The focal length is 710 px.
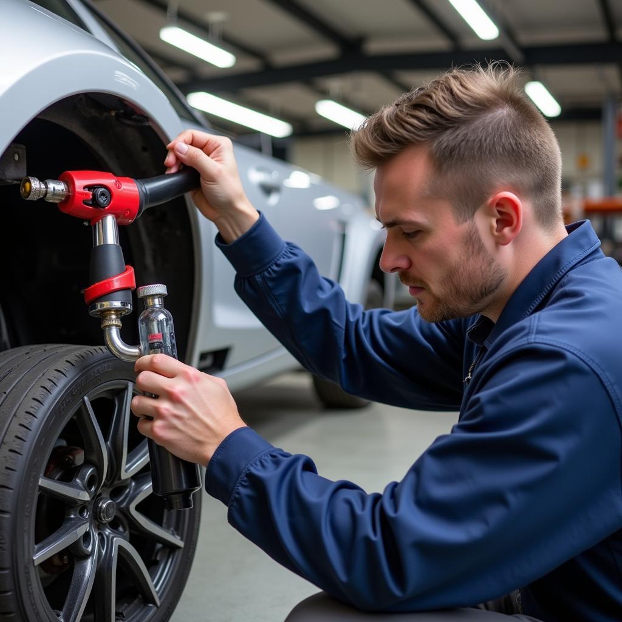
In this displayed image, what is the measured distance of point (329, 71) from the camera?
38.2ft

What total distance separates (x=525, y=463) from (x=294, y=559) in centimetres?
30

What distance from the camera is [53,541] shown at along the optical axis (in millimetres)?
1000

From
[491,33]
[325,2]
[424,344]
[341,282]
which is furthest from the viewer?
[325,2]

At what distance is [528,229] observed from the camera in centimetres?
102

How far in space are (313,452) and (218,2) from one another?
828cm

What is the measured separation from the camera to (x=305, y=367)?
60.7 inches

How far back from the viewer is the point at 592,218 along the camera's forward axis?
36.2 feet

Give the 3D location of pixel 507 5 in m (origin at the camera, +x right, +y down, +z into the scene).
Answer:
(2.70, -4.20, 9.77)

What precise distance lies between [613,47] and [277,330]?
10.8m

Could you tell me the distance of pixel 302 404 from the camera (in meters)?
3.67

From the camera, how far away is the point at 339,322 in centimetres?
144

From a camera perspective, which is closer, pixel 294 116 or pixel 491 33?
pixel 491 33

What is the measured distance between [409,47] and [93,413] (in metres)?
11.9

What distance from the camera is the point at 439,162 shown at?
3.29ft

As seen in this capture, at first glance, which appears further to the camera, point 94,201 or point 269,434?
point 269,434

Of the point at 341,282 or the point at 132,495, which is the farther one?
the point at 341,282

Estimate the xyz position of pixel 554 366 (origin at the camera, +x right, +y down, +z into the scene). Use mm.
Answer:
(273, 62, 798)

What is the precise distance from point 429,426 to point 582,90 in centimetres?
1389

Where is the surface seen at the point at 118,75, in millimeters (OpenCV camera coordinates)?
(-305, -372, 1127)

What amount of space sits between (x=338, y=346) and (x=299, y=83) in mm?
12850

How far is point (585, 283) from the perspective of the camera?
37.2 inches

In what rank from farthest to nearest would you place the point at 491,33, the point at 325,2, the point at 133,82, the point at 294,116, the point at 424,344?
the point at 294,116 > the point at 325,2 > the point at 491,33 > the point at 424,344 > the point at 133,82
